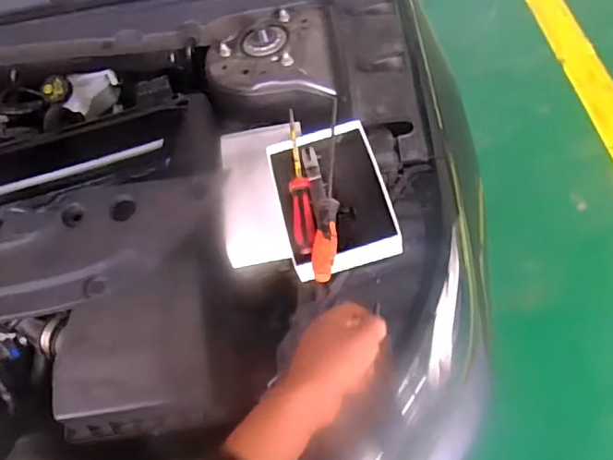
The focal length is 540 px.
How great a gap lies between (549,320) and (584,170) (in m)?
0.503

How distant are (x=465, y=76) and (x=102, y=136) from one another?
1349mm

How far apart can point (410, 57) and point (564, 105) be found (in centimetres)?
109.2

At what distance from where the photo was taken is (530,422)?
1.309 meters

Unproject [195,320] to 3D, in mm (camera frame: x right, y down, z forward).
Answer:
(-148, 120, 720)

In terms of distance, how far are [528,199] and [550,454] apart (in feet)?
2.280

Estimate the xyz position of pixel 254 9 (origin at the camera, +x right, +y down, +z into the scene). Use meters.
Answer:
(-0.089, -0.374, 0.917)

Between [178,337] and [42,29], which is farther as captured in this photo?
[42,29]

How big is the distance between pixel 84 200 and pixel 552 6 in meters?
1.854

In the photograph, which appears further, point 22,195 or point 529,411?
point 529,411

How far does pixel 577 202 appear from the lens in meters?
1.573

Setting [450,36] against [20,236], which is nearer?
[20,236]

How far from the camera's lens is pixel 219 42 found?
2.958 ft

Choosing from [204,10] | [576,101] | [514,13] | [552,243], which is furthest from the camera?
[514,13]

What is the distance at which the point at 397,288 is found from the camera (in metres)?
0.703

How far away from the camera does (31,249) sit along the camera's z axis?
0.727 metres

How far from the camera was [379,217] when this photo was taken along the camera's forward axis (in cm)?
70.7

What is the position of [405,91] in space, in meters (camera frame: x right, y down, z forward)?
(0.152, -0.211, 0.825)

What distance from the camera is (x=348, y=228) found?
2.326 ft

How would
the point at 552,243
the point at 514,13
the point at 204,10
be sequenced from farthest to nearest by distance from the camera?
1. the point at 514,13
2. the point at 552,243
3. the point at 204,10

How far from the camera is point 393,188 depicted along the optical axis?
2.512 ft

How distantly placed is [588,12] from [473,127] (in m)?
0.967

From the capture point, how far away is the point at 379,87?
826 millimetres
